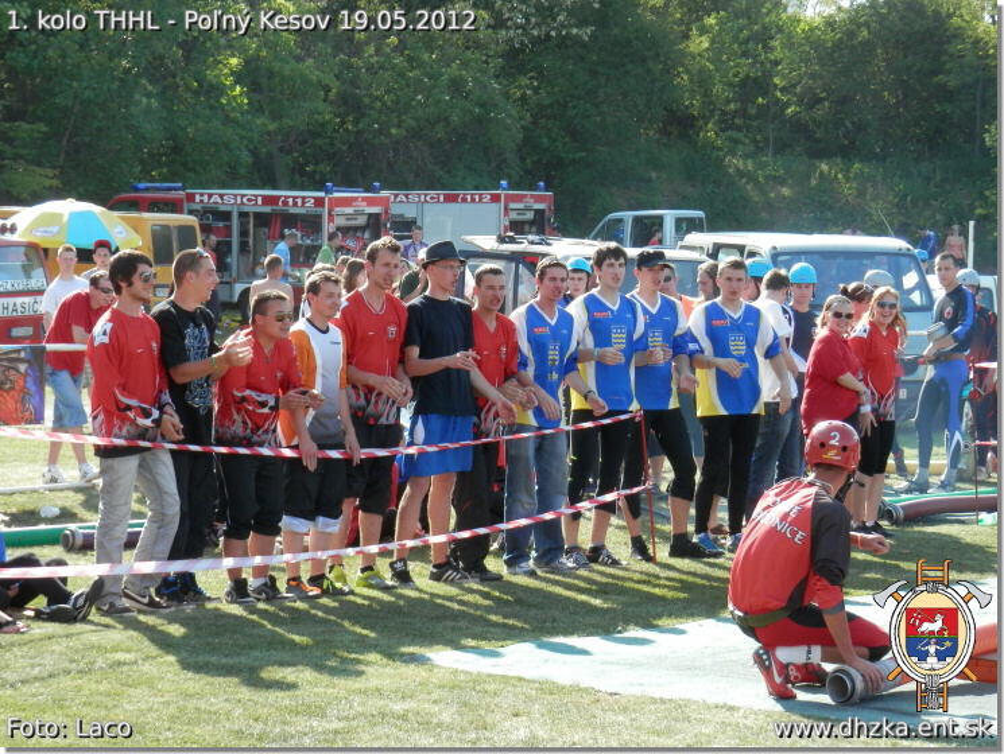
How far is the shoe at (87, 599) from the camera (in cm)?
1255.0
